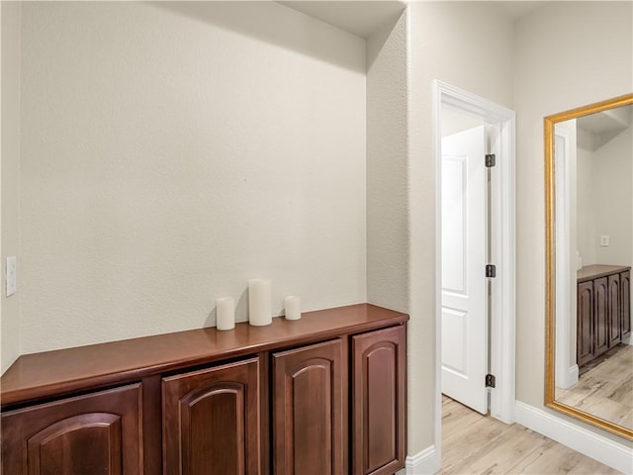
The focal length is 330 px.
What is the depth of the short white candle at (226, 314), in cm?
153.0
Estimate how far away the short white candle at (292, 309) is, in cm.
169.4
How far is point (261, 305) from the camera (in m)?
1.602
